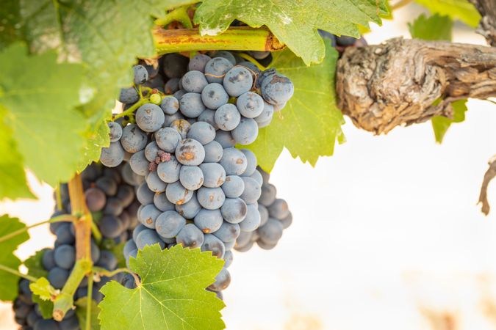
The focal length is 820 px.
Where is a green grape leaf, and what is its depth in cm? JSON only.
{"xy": [303, 112], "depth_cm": 48.5}
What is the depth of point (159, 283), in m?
0.43
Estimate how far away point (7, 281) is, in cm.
51.3
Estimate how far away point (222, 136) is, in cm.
42.7
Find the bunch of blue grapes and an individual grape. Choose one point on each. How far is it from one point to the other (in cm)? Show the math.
Bunch of blue grapes: pixel (197, 150), depth ≈ 40.8 cm
Individual grape: pixel (277, 89), depth ≈ 42.2 cm
Difference in the image plane ≈ 5.2 cm
Depth difference = 42.2 - 40.8 = 1.4 cm
Total distance = √(difference in the image plane² + depth difference²) = √(5.2² + 1.4²) = 5.4 cm
